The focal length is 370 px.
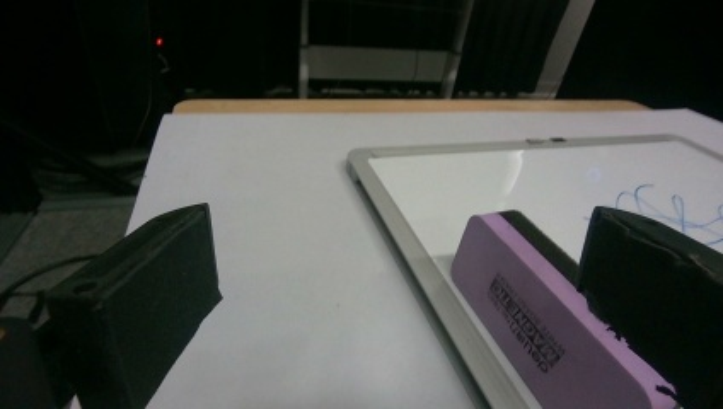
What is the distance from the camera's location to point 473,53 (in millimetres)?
2087

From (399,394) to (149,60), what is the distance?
1416 mm

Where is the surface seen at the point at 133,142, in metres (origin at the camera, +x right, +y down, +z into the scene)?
(-0.840, -0.231, 1.357)

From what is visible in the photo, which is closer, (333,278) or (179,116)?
(333,278)

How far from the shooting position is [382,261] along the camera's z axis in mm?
238

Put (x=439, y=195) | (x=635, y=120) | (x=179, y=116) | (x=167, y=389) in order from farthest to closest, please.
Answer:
1. (x=635, y=120)
2. (x=179, y=116)
3. (x=439, y=195)
4. (x=167, y=389)

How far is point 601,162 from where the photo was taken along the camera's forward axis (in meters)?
0.387

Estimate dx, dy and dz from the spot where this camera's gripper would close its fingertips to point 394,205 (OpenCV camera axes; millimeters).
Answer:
(16, -7, 169)

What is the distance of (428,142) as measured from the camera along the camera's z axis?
396 mm

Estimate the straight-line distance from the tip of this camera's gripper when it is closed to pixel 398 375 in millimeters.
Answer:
98

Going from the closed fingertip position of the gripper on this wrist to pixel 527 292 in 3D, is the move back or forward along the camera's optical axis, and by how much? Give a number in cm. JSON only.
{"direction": "forward", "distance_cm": 5.2}

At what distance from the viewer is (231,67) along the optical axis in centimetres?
160.6

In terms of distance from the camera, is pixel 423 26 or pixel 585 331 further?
pixel 423 26

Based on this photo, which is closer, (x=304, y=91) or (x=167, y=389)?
(x=167, y=389)

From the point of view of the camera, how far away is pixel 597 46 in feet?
4.559

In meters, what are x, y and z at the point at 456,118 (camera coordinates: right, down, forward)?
(0.119, -0.109, 0.464)

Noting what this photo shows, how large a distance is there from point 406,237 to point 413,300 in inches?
1.94

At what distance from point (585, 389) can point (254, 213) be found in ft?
0.702

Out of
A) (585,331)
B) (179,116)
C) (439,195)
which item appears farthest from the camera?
(179,116)

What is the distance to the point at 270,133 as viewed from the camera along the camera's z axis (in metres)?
0.371

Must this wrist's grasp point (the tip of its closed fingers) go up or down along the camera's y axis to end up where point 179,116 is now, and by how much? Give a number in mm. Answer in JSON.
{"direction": "up", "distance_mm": 100}

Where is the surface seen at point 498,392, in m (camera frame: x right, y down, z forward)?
(0.062, 0.086, 0.167)

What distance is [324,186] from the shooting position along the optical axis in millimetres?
303

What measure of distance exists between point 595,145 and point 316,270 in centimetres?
37.4

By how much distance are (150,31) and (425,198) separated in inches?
51.14

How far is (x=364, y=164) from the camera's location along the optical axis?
12.94 inches

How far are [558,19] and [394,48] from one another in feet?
3.594
